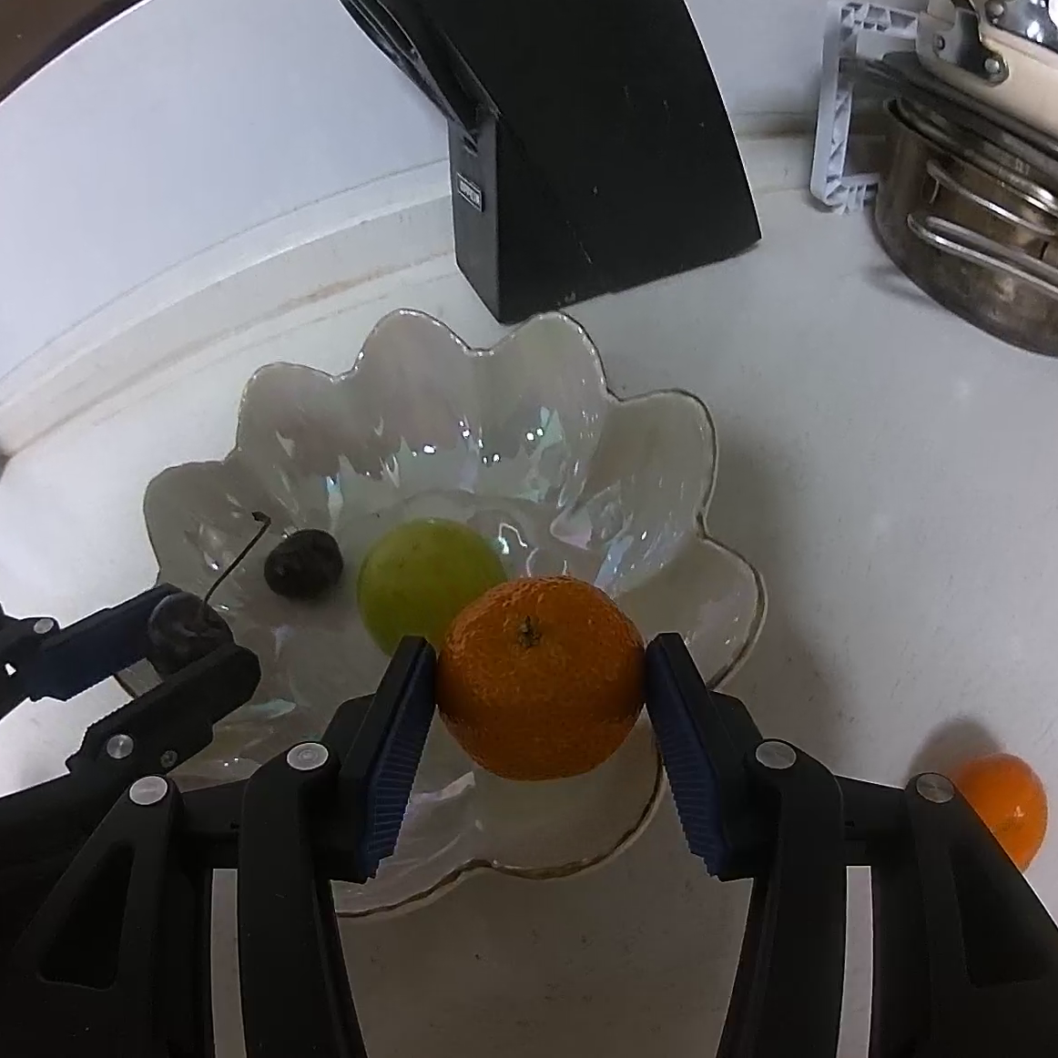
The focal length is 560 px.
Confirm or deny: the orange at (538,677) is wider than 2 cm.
Yes.
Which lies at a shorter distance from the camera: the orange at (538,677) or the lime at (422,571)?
orange
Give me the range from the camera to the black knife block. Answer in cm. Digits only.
23.3
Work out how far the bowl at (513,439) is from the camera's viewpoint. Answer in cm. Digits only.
20.3
